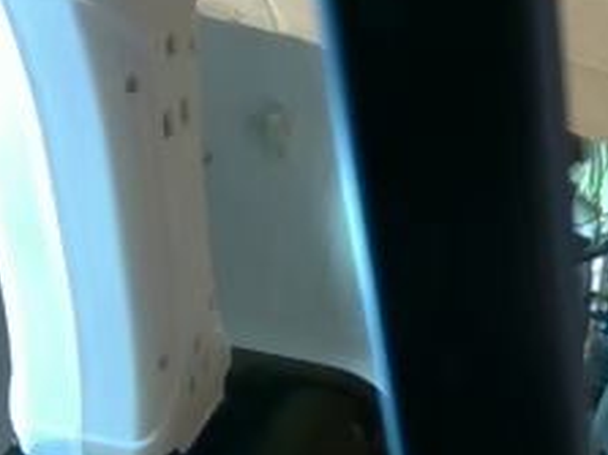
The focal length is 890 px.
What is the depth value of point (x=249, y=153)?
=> About 400.4cm
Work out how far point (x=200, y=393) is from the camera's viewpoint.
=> About 31.8cm
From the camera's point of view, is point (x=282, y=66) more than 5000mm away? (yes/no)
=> No
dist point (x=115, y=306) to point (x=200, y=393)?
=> About 5.6cm
